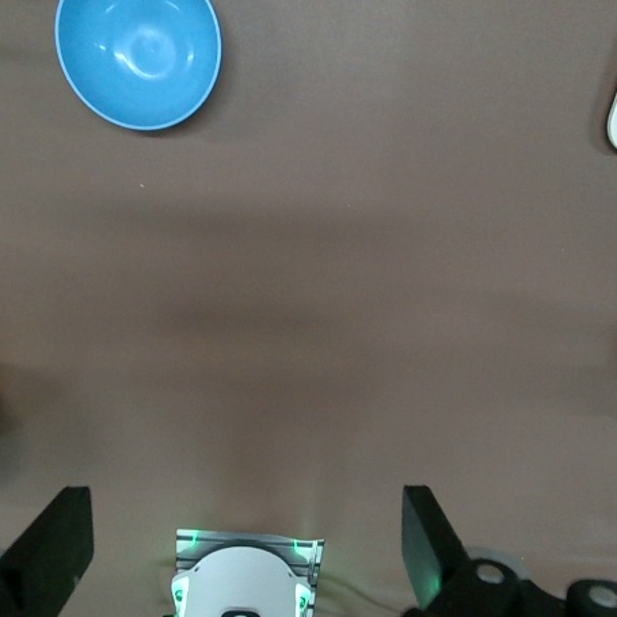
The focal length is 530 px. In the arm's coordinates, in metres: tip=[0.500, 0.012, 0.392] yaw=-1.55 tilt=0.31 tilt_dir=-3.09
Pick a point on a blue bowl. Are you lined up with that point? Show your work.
Blue bowl: at (137, 33)
Spot straight below the gripper: (266, 207)
Offset right in the picture ≈ -0.110 m
Offset up in the picture ≈ 0.159 m
Picture right, in the arm's axes = (cos(yaw), sin(yaw)) = (cos(-1.55), sin(-1.55)) = (0.021, -1.000)
Picture up, in the arm's axes = (-sin(yaw), cos(yaw)) = (1.000, 0.021)
Move = offset right × picture right + offset up × picture up = -0.110 × (0.021, -1.000) + 0.159 × (1.000, 0.021) = (0.157, 0.113) m
Goal = tip + move = (0.500, 0.012) + (0.157, 0.113) = (0.657, 0.125) m
Distance to move = √(0.157² + 0.113²) = 0.193 m
Lined up (within 0.02 m)? 0.193 ≥ 0.02, so no
